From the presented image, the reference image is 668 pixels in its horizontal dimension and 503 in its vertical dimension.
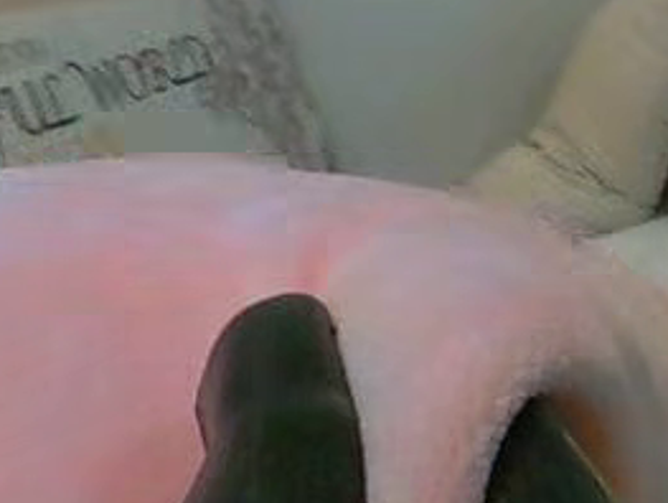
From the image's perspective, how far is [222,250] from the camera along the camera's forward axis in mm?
137

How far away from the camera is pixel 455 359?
7.3cm

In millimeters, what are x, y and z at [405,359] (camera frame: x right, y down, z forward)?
(5, 8, 75)

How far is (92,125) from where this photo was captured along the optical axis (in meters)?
1.12

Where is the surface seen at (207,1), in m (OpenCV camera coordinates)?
(-0.175, -0.342, 1.417)

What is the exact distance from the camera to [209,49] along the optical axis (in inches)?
54.28

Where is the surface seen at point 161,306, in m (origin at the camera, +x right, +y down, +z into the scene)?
(-0.022, 0.007, 0.133)

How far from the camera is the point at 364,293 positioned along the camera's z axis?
92mm

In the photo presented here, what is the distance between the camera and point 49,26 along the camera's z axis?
1.12 m

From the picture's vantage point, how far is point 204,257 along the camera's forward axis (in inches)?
5.42

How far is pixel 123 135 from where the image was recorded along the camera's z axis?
115.8cm

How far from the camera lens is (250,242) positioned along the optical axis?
13.2 centimetres
